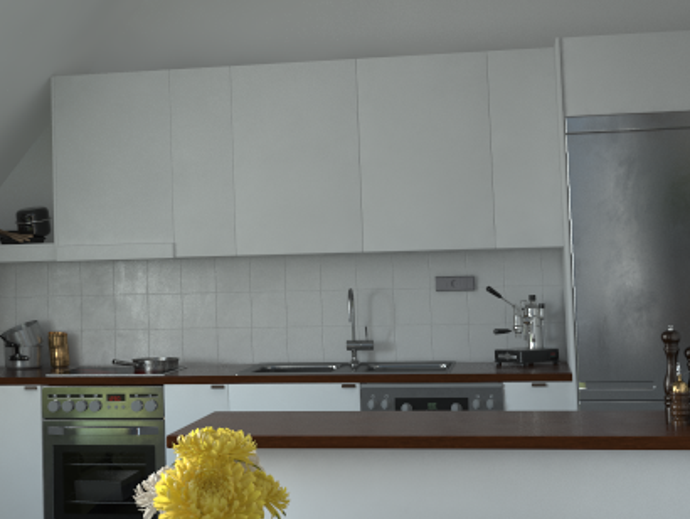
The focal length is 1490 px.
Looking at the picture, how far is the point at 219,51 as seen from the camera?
7.56 m

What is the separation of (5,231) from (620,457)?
158 inches

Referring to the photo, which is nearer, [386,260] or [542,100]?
[542,100]

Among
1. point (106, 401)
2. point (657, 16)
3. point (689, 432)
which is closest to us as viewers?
point (689, 432)

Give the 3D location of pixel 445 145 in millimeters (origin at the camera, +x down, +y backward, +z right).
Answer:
(-526, -6973, 457)

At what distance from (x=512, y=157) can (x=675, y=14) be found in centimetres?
114

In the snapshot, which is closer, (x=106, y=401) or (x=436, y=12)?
(x=106, y=401)

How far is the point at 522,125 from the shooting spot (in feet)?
22.8

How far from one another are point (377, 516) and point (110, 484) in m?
2.71

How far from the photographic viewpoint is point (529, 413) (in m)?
4.95

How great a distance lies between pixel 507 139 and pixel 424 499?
9.37 ft

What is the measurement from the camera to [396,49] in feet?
24.5

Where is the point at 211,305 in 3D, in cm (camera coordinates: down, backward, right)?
(23, -756, -68)

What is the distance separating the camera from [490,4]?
7408mm

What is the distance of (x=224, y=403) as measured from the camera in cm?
680

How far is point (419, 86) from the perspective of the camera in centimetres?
698

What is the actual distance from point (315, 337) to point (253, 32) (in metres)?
1.57

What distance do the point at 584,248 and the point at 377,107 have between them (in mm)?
1160

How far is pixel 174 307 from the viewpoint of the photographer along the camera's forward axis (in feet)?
24.9

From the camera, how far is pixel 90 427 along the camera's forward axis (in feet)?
22.6

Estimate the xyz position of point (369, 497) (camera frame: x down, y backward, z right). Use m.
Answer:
(0.69, -4.44, 0.06)

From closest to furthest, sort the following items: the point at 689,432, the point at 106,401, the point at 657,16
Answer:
the point at 689,432, the point at 106,401, the point at 657,16

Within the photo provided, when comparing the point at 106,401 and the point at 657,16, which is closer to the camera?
the point at 106,401
